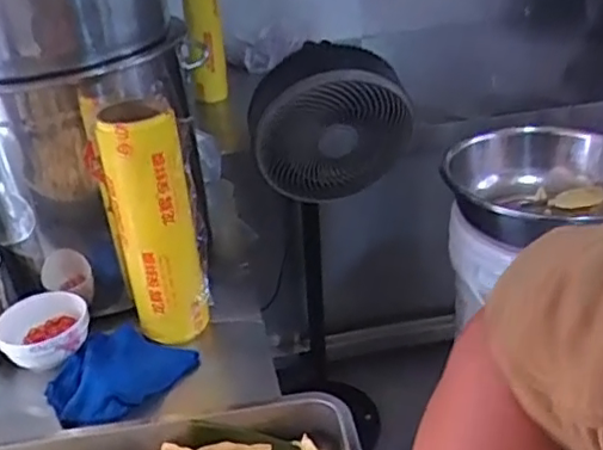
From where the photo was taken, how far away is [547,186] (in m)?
1.28

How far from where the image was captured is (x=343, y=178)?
1.33m

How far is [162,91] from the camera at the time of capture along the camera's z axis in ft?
3.33

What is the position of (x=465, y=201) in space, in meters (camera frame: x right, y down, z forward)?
(0.257, -0.037, 1.088)

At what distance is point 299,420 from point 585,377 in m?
0.48

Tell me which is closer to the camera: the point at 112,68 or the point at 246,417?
the point at 246,417

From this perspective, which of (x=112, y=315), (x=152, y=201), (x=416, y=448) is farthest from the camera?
(x=112, y=315)

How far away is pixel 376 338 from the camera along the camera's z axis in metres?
2.03

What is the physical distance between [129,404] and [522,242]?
2.138 feet

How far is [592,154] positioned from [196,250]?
733mm

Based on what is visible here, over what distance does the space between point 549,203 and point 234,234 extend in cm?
62.4

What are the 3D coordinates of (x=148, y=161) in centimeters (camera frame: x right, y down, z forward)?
(-17.8, -7.4, 80.9)

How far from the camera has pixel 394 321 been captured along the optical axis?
6.639 feet

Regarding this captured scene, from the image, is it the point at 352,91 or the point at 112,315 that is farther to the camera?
the point at 352,91

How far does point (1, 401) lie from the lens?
93.5 cm

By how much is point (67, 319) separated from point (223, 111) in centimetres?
107.8

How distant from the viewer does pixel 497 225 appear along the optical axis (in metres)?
1.08

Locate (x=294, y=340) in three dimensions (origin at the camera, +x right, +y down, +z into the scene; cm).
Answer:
(-2.0, 32.9, 197.6)

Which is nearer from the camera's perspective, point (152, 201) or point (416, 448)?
point (416, 448)

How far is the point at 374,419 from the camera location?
6.490 ft

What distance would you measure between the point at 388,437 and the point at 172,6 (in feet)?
4.13

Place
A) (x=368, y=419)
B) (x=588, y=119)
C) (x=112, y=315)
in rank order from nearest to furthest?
(x=112, y=315) < (x=588, y=119) < (x=368, y=419)

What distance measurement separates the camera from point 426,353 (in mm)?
2121
